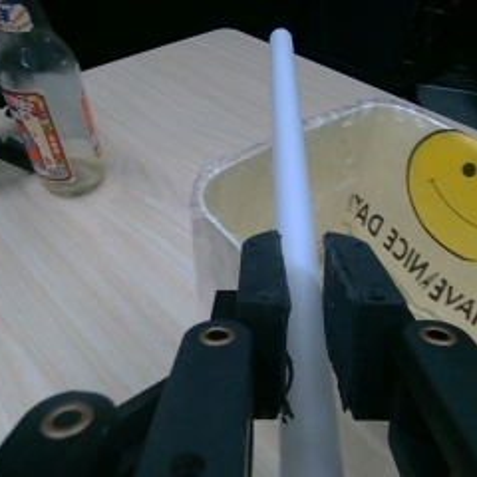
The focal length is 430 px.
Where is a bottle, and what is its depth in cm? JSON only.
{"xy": [34, 60], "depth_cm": 33.0}
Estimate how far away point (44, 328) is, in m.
0.310
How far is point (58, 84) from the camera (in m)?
0.346
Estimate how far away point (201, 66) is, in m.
0.627
